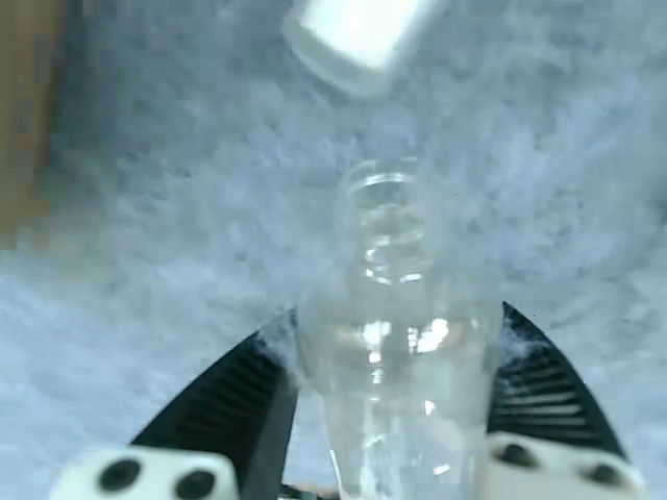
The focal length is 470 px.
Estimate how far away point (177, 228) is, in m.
0.111
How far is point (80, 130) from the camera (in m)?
0.093
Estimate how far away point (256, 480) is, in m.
0.085
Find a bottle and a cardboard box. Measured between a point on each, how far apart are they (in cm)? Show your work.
Bottle: pixel (399, 332), depth ≈ 10.7 cm
Cardboard box: pixel (31, 23), depth ≈ 6.8 cm
Offset across the image ≈ 7.8 cm
Depth offset = 10.7 − 6.8 = 3.9 cm
Total distance = √(offset across the image² + depth offset²) = √(7.8² + 3.9²) = 8.7 cm
